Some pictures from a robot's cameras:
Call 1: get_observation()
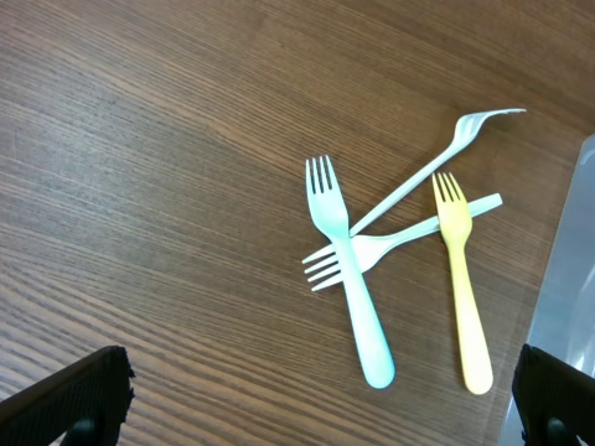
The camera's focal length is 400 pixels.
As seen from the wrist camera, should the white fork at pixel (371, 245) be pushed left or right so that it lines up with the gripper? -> left
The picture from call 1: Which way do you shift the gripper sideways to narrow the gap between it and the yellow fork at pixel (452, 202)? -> right
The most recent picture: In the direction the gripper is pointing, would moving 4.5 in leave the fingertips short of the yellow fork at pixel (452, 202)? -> yes
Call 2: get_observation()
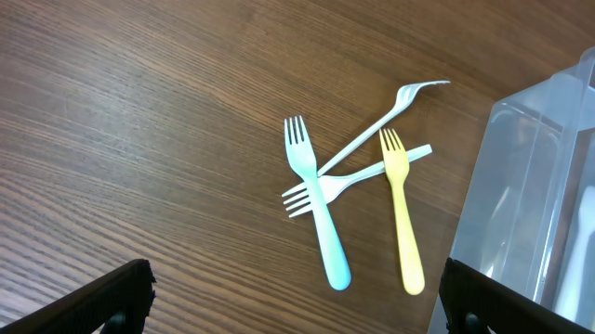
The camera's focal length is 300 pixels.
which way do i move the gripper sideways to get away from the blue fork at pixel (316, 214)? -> left
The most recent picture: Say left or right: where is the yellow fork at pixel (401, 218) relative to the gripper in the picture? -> right
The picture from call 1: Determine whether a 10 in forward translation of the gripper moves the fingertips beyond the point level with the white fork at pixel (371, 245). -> yes
